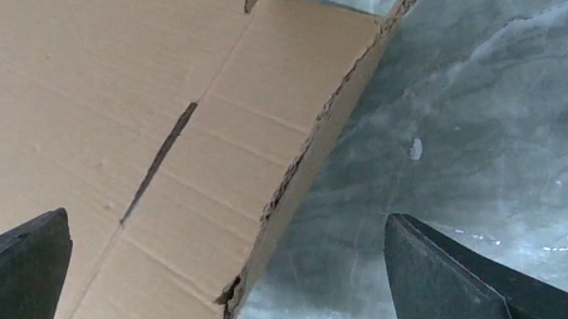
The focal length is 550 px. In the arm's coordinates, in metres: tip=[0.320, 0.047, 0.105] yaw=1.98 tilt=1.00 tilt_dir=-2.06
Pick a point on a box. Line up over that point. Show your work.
Box: pixel (71, 63)
Spot straight below the gripper: (402, 175)
Gap right in the picture ≈ -0.162 m
Gap up in the picture ≈ 0.045 m
Picture right, in the arm's axes = (cos(yaw), sin(yaw)) = (cos(1.98), sin(1.98)) = (-0.398, 0.917)
Picture up, in the arm's axes = (-sin(yaw), cos(yaw)) = (-0.917, -0.398)
Move = gap right · picture right + gap up · picture up = -0.162 · (-0.398, 0.917) + 0.045 · (-0.917, -0.398) = (0.023, -0.166) m
Target = tip + move = (0.320, 0.047) + (0.023, -0.166) = (0.343, -0.119) m
Distance to move = √(0.023² + (-0.166)²) = 0.168 m
Lined up to begin with (within 0.02 m)? 0.168 ≥ 0.02, so no
